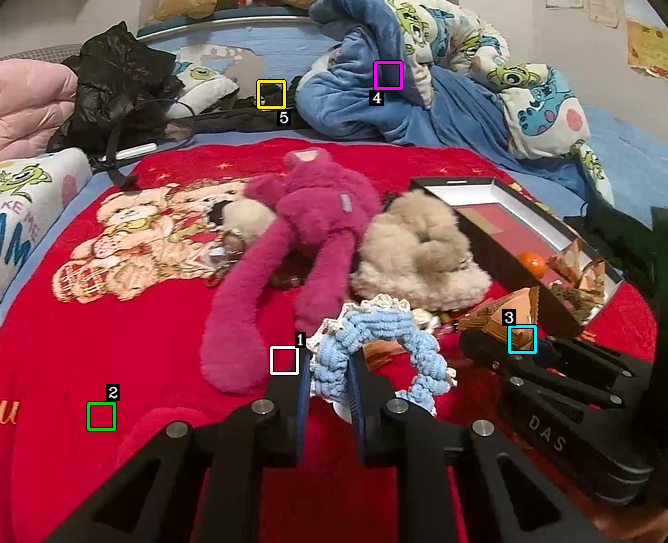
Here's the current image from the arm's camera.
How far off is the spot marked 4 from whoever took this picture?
The depth is 67.4 cm.
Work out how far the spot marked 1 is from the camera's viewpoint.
It's about 18.6 cm away.
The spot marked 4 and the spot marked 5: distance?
It's about 52.0 cm.
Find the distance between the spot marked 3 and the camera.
The camera is 13.0 cm from the spot marked 3.
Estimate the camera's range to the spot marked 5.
I'd estimate 96.1 cm.
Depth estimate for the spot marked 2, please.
It's roughly 12.1 cm from the lens.
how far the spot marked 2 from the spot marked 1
Approximately 14.2 cm.
